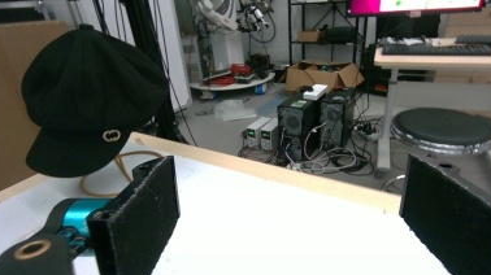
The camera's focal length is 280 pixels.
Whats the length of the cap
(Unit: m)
0.244
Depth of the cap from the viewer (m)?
0.396
